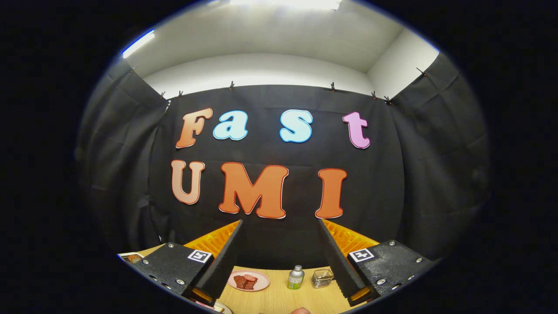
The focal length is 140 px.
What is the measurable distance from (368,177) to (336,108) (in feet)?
1.57

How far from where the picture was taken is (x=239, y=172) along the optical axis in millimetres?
698

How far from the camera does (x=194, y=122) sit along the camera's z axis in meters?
0.80

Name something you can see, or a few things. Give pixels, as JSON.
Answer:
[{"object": "wooden table", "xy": [279, 301]}]

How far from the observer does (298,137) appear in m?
0.71

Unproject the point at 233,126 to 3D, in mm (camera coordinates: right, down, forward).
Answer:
(-281, -237, 754)

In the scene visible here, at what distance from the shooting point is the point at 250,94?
2.617ft

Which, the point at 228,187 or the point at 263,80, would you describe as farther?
the point at 263,80

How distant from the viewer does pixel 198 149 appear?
76.5 cm

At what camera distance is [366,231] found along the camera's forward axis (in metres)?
0.60

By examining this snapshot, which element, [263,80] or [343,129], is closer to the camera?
[343,129]

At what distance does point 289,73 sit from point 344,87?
2.091ft

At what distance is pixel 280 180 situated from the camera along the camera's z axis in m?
0.67

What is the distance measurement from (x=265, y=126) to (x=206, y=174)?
0.45 m

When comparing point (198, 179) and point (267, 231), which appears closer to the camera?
point (267, 231)

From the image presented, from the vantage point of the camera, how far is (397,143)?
0.62 meters

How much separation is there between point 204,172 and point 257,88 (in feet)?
2.23

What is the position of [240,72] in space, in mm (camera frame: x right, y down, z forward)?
(-456, -1120, 1199)
